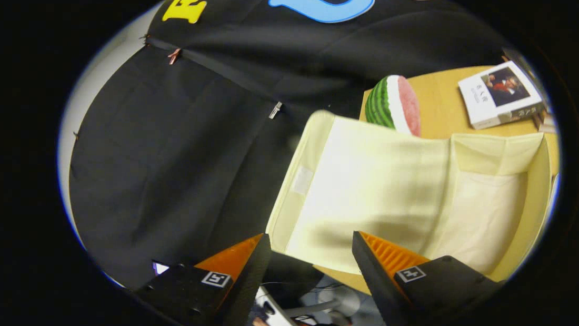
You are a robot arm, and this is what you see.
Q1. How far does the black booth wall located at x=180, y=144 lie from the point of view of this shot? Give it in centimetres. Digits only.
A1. 66.0

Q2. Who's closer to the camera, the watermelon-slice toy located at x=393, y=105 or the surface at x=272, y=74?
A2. watermelon-slice toy located at x=393, y=105

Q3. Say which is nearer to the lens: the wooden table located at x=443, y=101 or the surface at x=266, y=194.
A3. wooden table located at x=443, y=101

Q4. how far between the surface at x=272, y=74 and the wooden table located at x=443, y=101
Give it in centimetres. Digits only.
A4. 68.1

